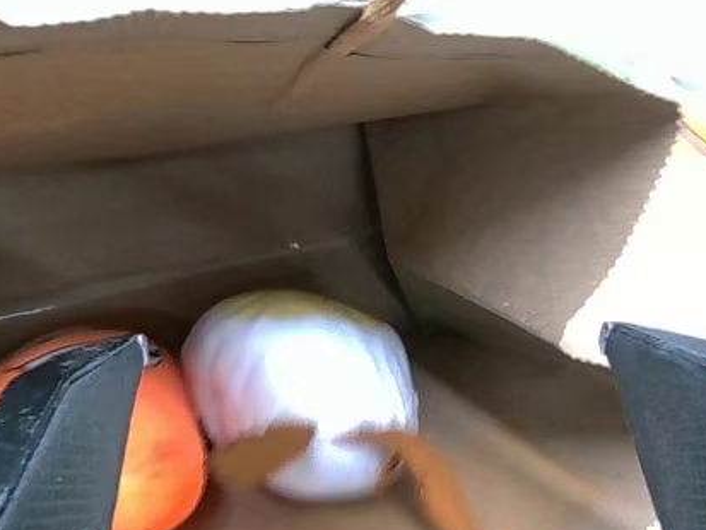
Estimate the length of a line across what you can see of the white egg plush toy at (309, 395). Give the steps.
Real span ≈ 6.9 cm
Edges: (192, 395), (416, 395)
Span in pixels = 416 − 192 = 224 px
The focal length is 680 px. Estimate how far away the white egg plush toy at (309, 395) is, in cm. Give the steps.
Depth = focal length × real span ÷ span in pixels = 680 × 6.9 ÷ 224 = 20.9 cm
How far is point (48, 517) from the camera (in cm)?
6.8
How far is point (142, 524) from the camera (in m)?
0.184
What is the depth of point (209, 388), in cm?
20.6
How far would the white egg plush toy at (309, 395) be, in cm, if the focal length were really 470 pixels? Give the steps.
Depth = focal length × real span ÷ span in pixels = 470 × 6.9 ÷ 224 = 14.5 cm
